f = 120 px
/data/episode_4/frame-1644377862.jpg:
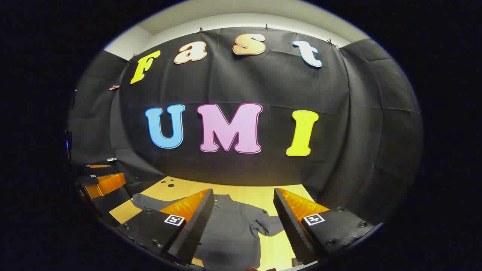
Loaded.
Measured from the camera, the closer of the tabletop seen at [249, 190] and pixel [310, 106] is pixel [310, 106].
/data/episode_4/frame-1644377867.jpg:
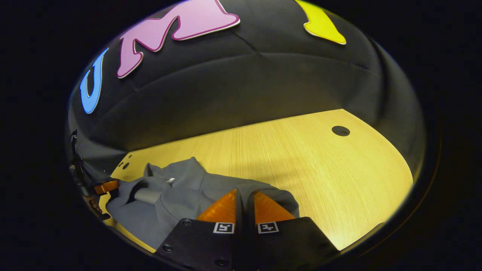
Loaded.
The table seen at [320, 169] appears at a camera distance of 17.6 cm.
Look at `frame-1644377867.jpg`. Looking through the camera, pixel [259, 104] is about 30.8 cm away.
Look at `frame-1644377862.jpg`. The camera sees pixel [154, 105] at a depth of 58.4 cm.
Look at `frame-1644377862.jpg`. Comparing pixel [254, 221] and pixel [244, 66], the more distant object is pixel [244, 66].
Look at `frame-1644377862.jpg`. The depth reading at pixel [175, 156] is 72.7 cm.
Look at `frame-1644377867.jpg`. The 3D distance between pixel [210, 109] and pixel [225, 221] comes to 29.3 cm.
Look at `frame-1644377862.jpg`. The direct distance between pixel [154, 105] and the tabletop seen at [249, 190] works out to 87.3 cm.
